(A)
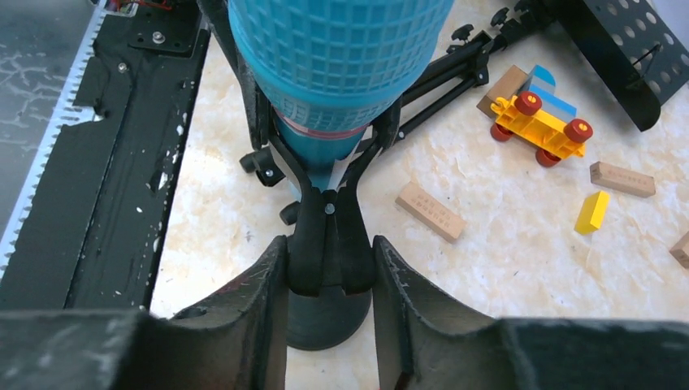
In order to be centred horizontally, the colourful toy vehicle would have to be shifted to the left.
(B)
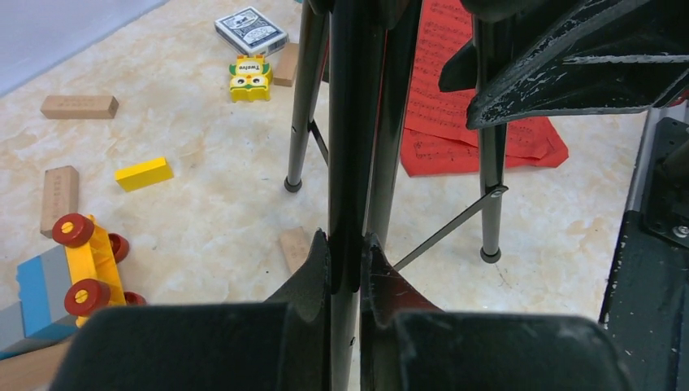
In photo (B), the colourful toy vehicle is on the left.
